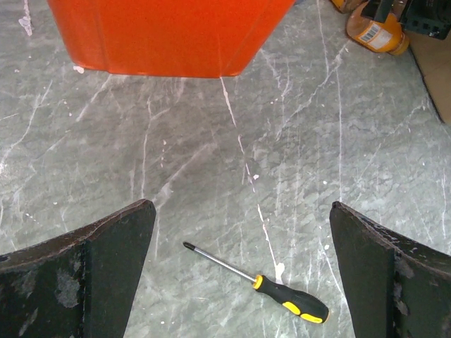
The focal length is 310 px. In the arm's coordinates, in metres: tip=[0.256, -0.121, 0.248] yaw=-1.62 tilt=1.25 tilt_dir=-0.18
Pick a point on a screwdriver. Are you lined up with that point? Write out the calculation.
Screwdriver: at (301, 302)
Where the gripper would land if lowered straight down: (172, 247)
Gap right in the picture ≈ 0.155 m
Gap up in the picture ≈ -0.060 m
Picture right, in the arm's axes = (cos(yaw), sin(yaw)) = (cos(-1.62), sin(-1.62)) = (-0.049, -0.999)
Picture up, in the arm's axes = (-sin(yaw), cos(yaw)) = (0.999, -0.049)
Move = gap right × picture right + gap up × picture up = 0.155 × (-0.049, -0.999) + (-0.060) × (0.999, -0.049) = (-0.068, -0.152) m
Goal = tip + move = (0.256, -0.121) + (-0.068, -0.152) = (0.188, -0.273) m
Length of the move = √((-0.068)² + (-0.152)²) = 0.167 m
Lined up (within 0.02 m)? 0.167 ≥ 0.02, so no
